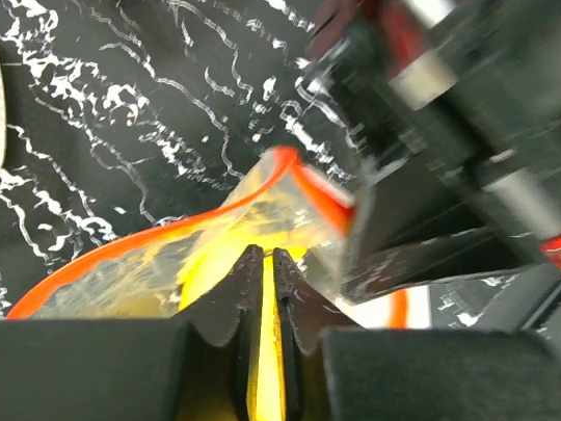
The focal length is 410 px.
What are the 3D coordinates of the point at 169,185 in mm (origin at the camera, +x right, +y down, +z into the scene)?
(-103, -23, 375)

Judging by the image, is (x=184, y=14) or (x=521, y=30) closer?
(x=521, y=30)

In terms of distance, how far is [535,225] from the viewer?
109 mm

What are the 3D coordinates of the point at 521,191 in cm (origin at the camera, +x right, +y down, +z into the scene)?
(6.1, -0.5, 10.3)

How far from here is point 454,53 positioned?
8.4 cm

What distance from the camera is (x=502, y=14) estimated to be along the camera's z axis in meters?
0.094

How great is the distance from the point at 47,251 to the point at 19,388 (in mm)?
381

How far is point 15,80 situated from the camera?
0.390 metres

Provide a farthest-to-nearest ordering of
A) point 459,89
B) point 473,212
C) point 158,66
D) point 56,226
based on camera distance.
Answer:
point 158,66 > point 56,226 > point 473,212 > point 459,89

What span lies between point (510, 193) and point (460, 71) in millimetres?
38

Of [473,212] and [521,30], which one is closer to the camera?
[521,30]

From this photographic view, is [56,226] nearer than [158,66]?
Yes

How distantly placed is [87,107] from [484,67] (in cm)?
38.5

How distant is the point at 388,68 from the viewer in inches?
3.68

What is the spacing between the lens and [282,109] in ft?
1.288

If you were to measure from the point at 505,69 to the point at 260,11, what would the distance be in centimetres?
37.2

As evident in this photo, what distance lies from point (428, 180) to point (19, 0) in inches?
18.63

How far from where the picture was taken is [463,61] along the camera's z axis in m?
0.086

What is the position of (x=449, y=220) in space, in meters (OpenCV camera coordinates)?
(0.058, 0.004, 0.140)

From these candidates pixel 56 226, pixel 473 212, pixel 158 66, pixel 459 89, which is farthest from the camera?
pixel 158 66

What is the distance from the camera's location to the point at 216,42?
40.5 centimetres

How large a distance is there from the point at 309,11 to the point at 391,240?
34.0cm

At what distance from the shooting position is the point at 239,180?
0.378m
